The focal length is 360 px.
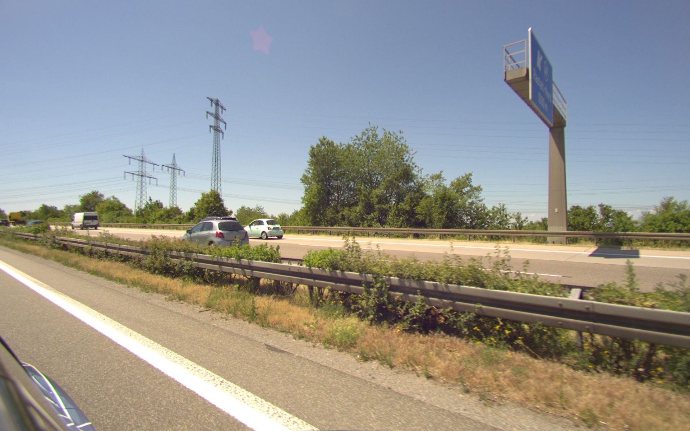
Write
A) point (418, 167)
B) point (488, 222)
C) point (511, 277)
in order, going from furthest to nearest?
point (418, 167) → point (488, 222) → point (511, 277)

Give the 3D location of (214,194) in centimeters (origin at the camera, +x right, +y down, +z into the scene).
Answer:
(-1772, -274, 5073)

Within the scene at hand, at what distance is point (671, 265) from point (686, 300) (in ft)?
34.0

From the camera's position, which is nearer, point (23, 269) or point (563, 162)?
point (23, 269)

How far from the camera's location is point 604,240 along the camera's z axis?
21339 mm

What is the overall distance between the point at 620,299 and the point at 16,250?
24309 mm

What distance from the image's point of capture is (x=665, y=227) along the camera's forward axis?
1849 cm

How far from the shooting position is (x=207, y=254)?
27.0 ft

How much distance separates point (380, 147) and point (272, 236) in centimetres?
2138

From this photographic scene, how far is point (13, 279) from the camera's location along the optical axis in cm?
886

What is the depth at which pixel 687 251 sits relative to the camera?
14.9 m

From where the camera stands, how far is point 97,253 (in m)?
13.3

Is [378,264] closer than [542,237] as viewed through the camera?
Yes

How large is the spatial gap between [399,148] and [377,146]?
14.2 feet

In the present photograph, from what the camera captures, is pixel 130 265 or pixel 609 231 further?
pixel 609 231

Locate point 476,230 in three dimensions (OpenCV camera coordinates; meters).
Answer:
(8.48, 0.96, 22.22)

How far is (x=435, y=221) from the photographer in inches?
1088

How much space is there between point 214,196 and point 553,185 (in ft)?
140

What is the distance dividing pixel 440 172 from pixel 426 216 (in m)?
3.79

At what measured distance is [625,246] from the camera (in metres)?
17.1

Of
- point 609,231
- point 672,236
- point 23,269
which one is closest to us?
point 23,269

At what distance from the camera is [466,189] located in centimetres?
2848

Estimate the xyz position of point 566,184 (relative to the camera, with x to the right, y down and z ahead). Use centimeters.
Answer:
(1270, -162, 2011)
